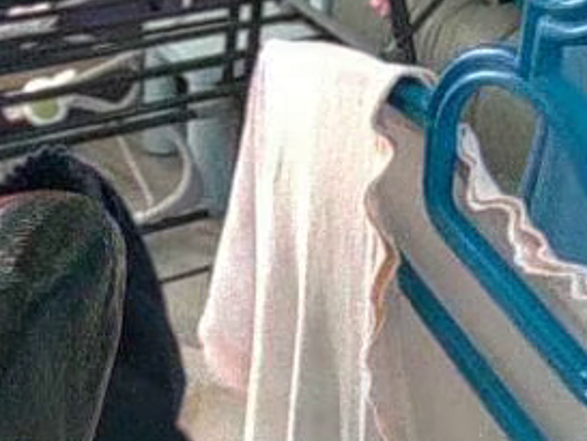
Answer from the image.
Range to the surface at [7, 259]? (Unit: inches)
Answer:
Close to 3.2 inches.
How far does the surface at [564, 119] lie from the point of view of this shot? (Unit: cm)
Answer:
That's 17.5 centimetres.
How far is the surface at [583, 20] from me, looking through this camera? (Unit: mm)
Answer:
Around 165 millimetres.
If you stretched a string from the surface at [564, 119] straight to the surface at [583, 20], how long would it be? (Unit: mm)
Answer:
About 21 millimetres apart.
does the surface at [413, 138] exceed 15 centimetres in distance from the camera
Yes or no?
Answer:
yes
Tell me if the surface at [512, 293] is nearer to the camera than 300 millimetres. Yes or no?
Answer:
yes
